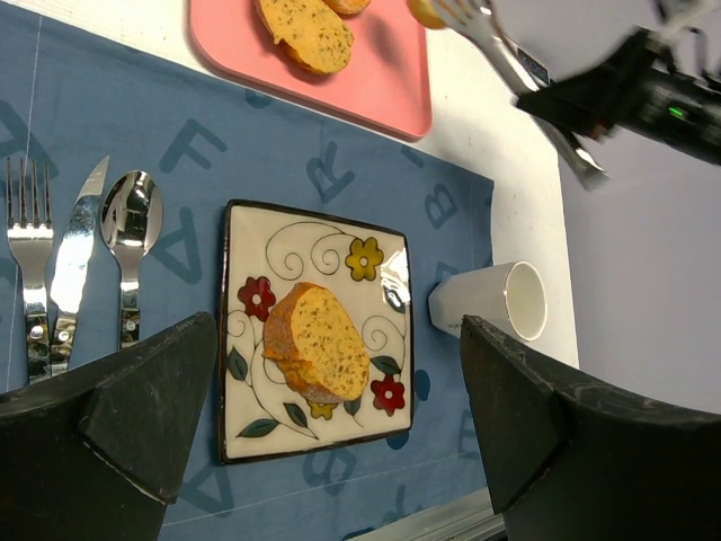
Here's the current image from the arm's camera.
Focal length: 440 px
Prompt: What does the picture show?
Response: It shows a gripper's view of a table setting with bread on a floral plate, cutlery, a white cup and a pink tray.

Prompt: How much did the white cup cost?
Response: The photo doesn't show the cup's price, so I can't tell.

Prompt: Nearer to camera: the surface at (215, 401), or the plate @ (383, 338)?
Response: The surface at (215, 401).

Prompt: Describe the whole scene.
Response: A table is set with a blue cloth printed with letters, a fork, a knife, a spoon and a white cup lying on its side. A slice of toasted bread sits on a square floral plate, and more bread is on a pink tray. Dark gripper fingers frame the bottom of the view, and another dark mechanical arm holding a utensil is at the upper right.

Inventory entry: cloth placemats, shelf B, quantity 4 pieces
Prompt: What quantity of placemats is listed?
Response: 4 pieces

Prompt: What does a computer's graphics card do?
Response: It processes and produces the images shown on the screen.

